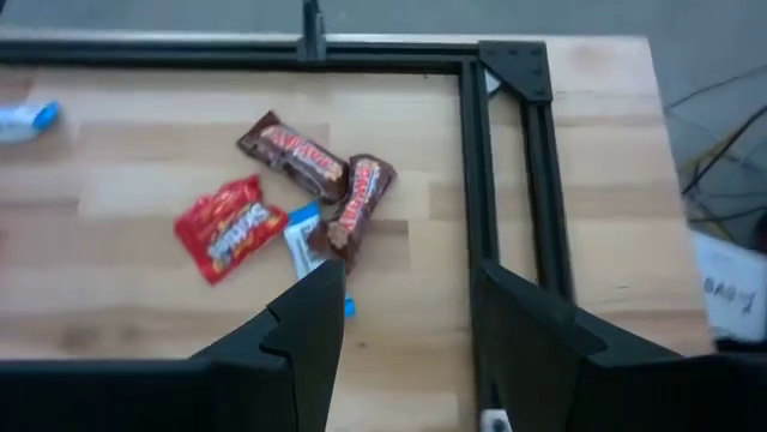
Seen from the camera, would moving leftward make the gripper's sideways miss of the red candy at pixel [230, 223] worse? No
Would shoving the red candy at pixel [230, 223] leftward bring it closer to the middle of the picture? No
